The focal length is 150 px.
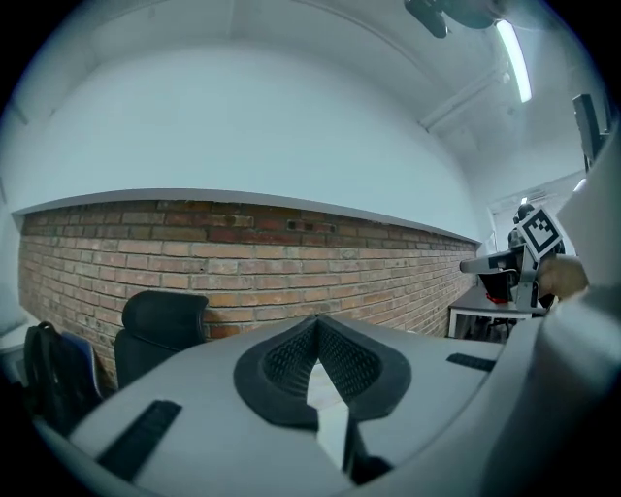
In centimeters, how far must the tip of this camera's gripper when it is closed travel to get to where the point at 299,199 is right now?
43.2

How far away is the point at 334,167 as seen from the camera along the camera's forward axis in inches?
21.86

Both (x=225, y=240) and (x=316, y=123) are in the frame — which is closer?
(x=225, y=240)

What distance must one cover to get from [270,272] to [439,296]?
137.4 centimetres

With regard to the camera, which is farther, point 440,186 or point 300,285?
point 440,186

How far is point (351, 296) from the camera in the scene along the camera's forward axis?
663 mm

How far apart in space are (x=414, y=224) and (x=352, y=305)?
600mm

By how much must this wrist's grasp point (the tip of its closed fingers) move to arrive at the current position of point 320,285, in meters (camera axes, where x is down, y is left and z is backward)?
(0.118, -0.030, -0.504)

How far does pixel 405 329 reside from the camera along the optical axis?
0.78 metres

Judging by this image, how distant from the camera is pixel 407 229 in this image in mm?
905

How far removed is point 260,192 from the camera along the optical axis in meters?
0.43

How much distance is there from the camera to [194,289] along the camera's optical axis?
43.2 cm

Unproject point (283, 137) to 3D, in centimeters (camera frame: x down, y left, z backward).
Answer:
(-42.4, 10.9, -48.8)

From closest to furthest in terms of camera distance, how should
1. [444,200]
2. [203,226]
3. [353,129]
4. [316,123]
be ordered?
[203,226]
[316,123]
[353,129]
[444,200]

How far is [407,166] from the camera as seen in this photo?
0.81 metres

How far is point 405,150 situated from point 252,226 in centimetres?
114.5

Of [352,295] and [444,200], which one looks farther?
[444,200]

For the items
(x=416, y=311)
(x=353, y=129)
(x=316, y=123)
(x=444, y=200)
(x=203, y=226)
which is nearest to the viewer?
(x=203, y=226)

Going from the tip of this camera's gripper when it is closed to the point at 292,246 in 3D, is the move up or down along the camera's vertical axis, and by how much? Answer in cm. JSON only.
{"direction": "up", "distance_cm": 5.3}

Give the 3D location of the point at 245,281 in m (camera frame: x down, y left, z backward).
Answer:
(0.130, 0.244, -0.508)

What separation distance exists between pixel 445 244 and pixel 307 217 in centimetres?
146.0

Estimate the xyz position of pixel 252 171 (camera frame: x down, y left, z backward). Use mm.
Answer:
(-244, 192, -428)

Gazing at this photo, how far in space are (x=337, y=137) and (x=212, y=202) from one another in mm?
624

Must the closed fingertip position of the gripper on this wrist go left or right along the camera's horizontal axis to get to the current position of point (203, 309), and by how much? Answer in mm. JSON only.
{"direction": "left", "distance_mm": 303}

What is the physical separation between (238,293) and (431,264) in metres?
1.33

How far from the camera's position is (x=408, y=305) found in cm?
81.5

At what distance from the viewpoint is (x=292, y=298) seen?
1.840ft
